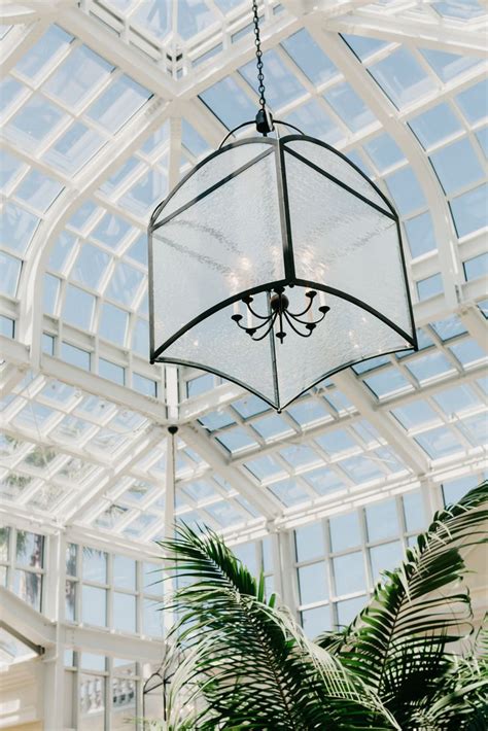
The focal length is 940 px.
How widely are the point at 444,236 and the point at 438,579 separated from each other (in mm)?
7823

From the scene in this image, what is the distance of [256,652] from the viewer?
8.29ft

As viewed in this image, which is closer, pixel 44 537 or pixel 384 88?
pixel 384 88

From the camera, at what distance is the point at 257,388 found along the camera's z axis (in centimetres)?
418

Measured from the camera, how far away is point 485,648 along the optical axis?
8.98 feet

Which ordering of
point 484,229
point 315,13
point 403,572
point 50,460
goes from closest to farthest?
point 403,572
point 315,13
point 484,229
point 50,460

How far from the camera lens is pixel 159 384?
13.0 meters

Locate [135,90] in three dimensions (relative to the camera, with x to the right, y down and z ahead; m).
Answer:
(-1.14, -2.89, 9.82)

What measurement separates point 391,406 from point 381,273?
9.06 metres

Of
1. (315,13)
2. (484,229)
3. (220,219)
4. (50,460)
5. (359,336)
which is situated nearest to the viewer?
(220,219)

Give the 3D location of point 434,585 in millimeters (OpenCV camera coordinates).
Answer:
(544, 626, 2666)

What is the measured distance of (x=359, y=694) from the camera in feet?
7.86

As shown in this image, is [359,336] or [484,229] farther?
[484,229]

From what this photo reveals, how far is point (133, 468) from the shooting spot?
13852mm

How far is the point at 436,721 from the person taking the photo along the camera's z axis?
246 cm

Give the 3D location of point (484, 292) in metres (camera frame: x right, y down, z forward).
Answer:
(2.52, -0.76, 9.80)

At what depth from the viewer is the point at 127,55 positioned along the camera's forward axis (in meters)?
9.11

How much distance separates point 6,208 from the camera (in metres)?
10.5

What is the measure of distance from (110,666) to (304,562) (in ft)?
10.8

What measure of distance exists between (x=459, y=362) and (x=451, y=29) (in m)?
4.76

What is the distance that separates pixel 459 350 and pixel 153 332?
8.68 metres

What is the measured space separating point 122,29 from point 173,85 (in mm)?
737

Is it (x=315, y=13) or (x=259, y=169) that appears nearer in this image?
(x=259, y=169)
